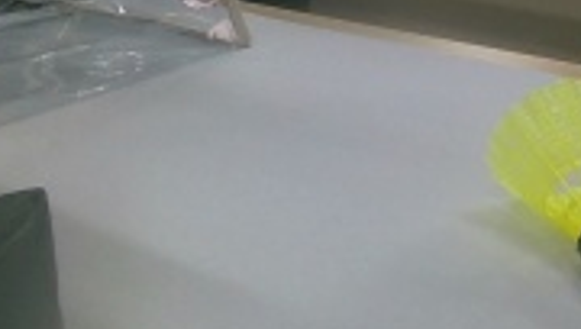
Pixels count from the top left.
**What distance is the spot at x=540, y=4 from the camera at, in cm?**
The camera is 145.2 centimetres from the spot at x=540, y=4.

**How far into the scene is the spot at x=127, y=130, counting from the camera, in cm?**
The spot at x=127, y=130 sits about 39.2 centimetres away.

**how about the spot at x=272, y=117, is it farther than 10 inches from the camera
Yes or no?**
yes

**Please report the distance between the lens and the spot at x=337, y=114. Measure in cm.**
Roughly 40.9 centimetres.

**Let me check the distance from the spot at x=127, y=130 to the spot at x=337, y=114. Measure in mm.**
Somewhere around 119 millimetres.

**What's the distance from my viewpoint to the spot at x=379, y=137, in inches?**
Depth: 14.8 inches.

